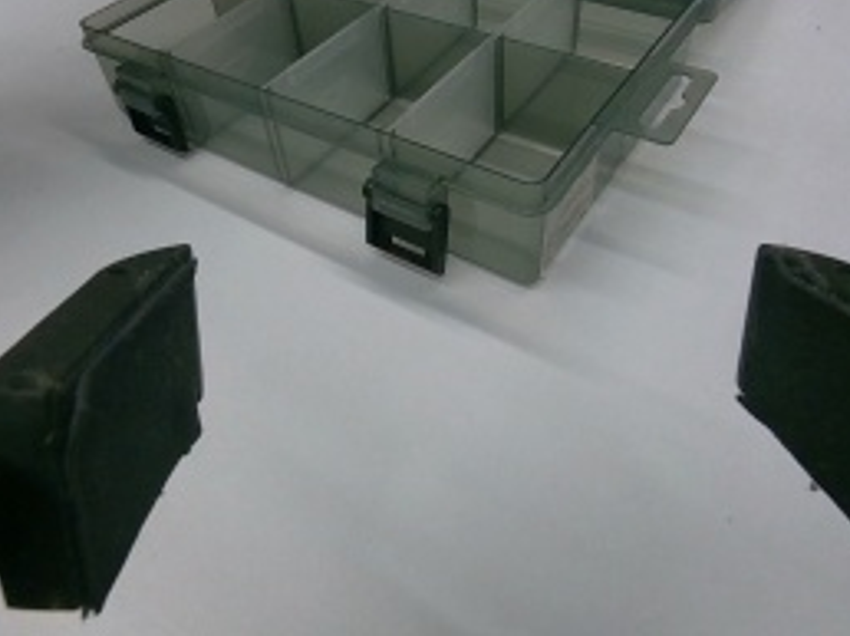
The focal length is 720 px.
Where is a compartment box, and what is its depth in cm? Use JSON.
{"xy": [413, 51], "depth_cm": 26.4}
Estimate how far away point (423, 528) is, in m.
0.164
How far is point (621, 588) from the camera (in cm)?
15.2
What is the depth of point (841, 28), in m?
0.298
